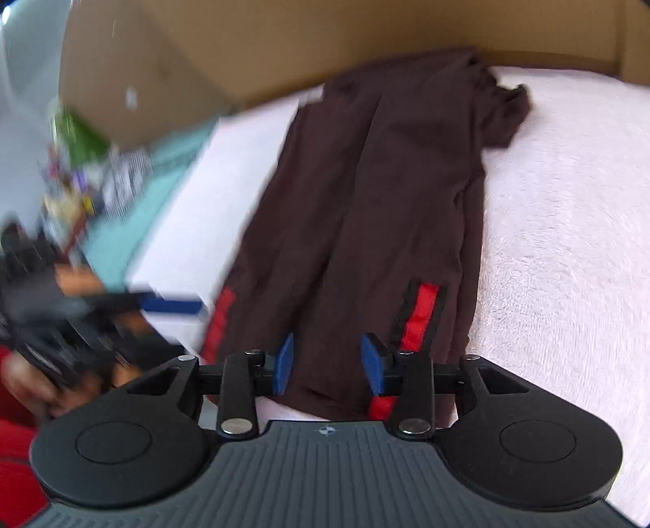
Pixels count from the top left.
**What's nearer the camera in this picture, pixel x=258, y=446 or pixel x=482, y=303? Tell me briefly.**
Going with pixel x=258, y=446.

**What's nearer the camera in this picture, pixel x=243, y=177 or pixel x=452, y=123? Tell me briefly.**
Going with pixel x=452, y=123.

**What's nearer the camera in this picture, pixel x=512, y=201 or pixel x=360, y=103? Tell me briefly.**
Going with pixel x=512, y=201.

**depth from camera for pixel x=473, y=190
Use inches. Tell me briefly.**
Estimated at 8.0 in.

